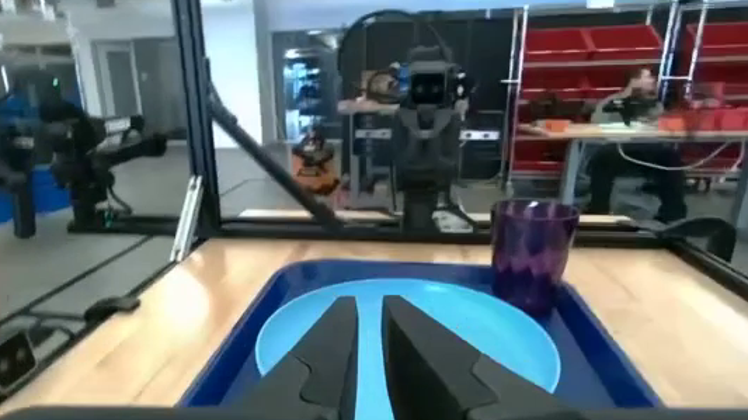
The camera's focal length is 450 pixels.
gripper-frame offset to the tray @ (599, 385) (centimeters; count right and up and forward as positive) ... (22, -19, 21)
